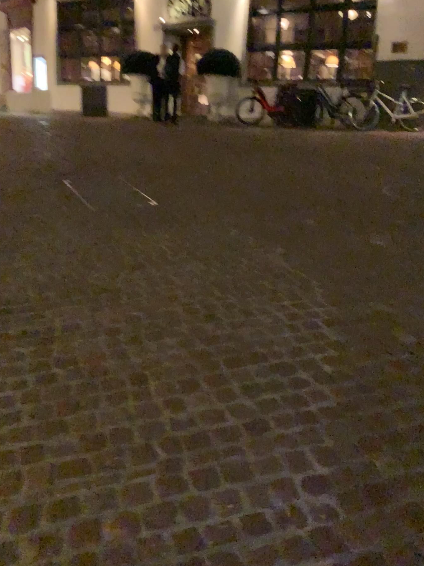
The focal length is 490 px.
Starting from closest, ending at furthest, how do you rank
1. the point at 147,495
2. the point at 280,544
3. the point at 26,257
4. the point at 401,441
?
1. the point at 280,544
2. the point at 147,495
3. the point at 401,441
4. the point at 26,257

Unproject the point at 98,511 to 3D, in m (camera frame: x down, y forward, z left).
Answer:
(0.68, 1.49, 0.34)

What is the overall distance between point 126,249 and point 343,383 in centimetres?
191

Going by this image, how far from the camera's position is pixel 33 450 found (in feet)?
5.57

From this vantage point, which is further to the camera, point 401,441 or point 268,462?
point 401,441

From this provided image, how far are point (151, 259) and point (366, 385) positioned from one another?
173 cm

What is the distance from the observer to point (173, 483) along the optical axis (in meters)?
1.60

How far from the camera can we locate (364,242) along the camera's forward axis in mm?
3829

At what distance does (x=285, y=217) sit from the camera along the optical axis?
4.39m

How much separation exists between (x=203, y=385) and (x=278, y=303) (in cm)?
88

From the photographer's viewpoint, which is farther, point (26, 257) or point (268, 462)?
point (26, 257)

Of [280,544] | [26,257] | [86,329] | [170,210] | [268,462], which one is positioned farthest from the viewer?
[170,210]

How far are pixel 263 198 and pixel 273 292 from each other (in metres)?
2.23

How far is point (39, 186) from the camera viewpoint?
4.92 meters

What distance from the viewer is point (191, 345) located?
2.38m

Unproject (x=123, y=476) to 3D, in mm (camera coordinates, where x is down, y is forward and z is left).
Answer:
(627, 1611, 285)

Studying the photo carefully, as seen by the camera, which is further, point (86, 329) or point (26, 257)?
point (26, 257)

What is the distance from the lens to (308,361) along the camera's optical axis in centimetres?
228

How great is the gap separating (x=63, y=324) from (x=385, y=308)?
5.81 ft

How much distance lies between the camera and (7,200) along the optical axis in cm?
446

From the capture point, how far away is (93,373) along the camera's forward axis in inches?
83.9

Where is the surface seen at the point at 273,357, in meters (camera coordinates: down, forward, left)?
(0.34, 2.30, -0.29)

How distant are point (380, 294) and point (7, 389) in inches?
83.7
